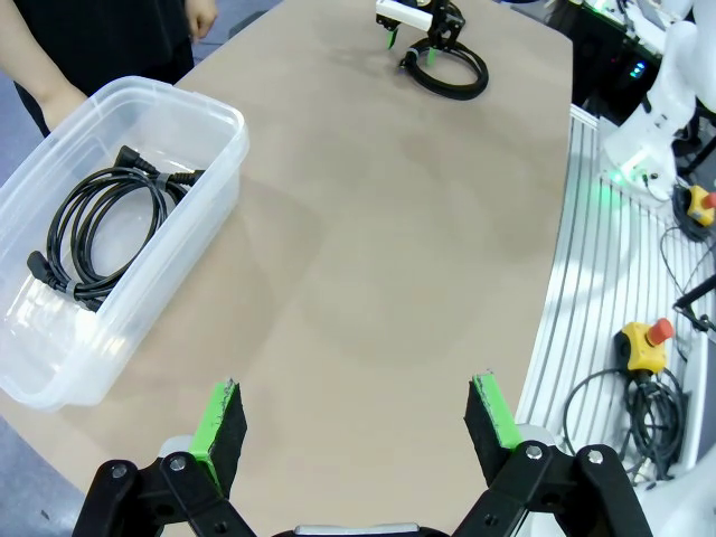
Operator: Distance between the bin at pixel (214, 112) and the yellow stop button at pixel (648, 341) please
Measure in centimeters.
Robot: Roughly 70.0 cm.
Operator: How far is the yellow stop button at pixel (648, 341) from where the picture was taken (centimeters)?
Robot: Roughly 54.0 cm.
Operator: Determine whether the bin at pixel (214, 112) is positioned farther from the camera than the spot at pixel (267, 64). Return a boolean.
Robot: False
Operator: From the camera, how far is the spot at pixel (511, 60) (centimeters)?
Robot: Roughly 67.7 cm.
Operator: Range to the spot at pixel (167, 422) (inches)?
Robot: Roughly 13.3 in.
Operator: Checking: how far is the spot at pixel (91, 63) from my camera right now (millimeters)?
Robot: Roughly 514 mm.
